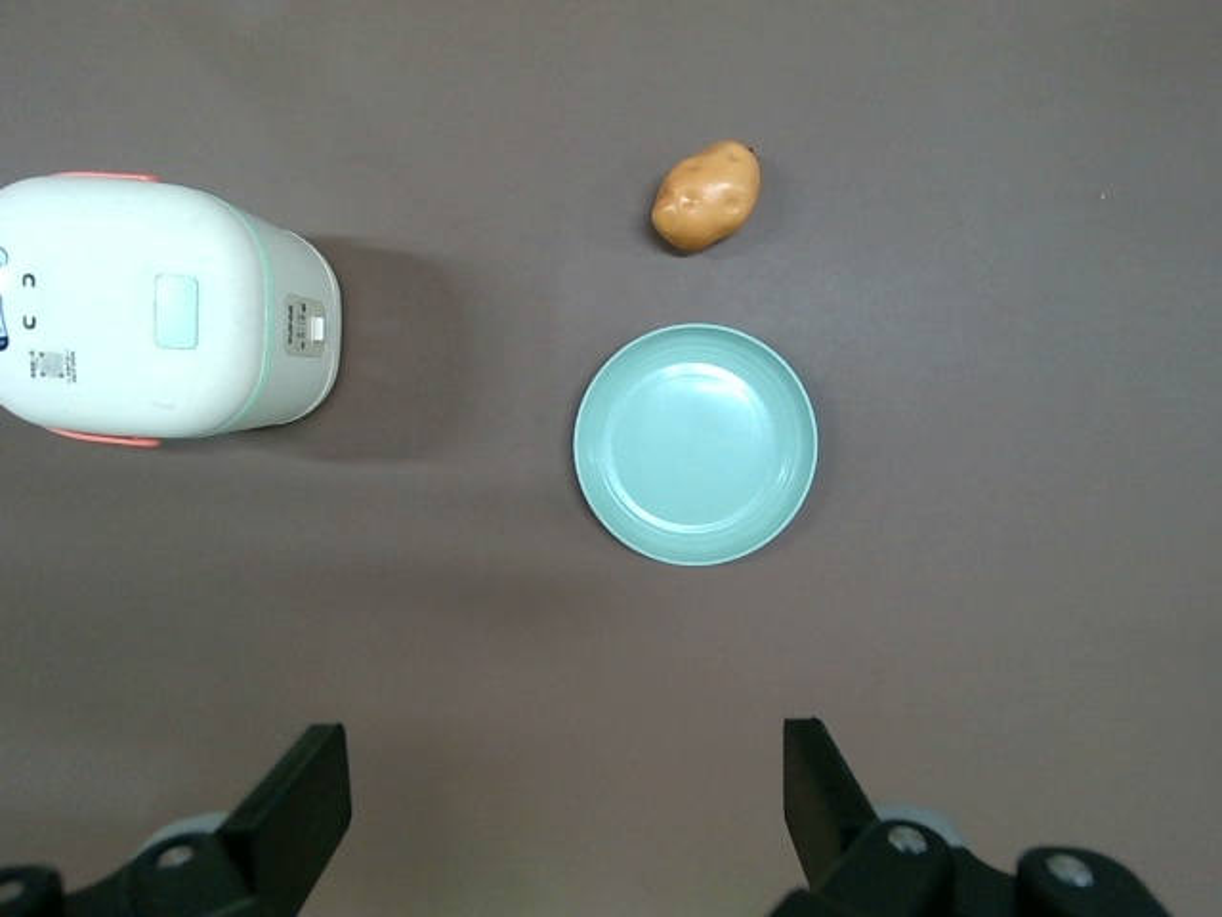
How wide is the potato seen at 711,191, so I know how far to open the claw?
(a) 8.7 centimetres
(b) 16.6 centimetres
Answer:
a
